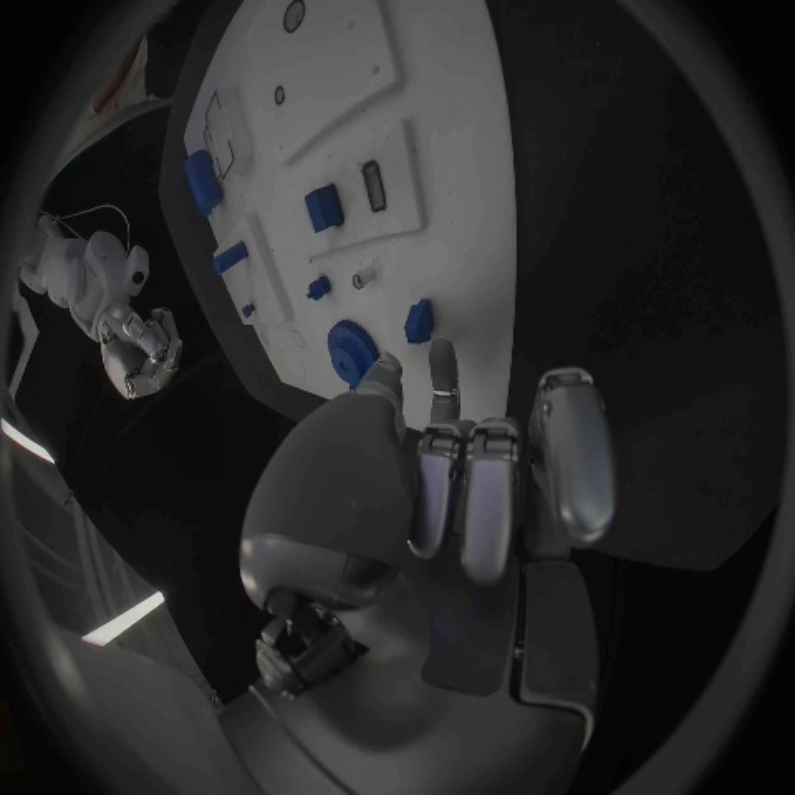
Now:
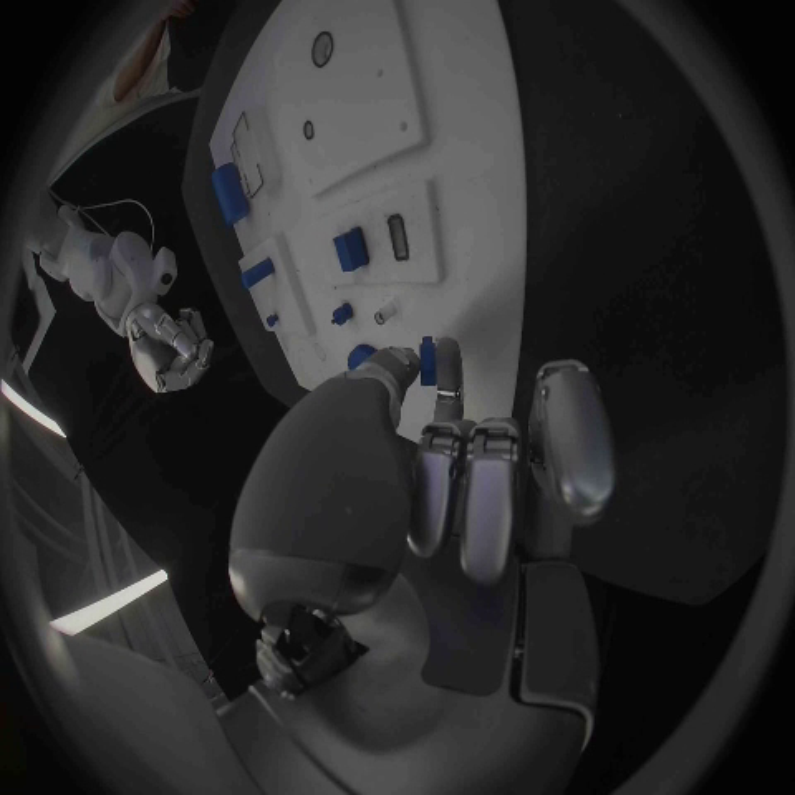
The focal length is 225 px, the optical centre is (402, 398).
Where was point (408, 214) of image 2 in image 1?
[383, 158]
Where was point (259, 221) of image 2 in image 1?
[232, 205]
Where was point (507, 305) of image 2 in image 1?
[498, 246]
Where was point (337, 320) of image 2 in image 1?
[313, 294]
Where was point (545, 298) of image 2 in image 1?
[540, 236]
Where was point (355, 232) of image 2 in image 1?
[328, 190]
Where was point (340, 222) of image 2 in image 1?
[312, 184]
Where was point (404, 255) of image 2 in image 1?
[382, 205]
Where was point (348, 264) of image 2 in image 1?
[321, 222]
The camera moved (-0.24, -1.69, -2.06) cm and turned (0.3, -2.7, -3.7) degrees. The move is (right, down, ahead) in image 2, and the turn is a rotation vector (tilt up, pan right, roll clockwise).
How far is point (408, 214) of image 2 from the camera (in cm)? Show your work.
In image 1: (383, 158)
Lens distortion: too large to triangulate
Depth by eye ~ 11.8 cm
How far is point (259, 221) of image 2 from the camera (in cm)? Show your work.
In image 1: (232, 205)
Lens distortion: too large to triangulate
Depth by eye ~ 21.2 cm
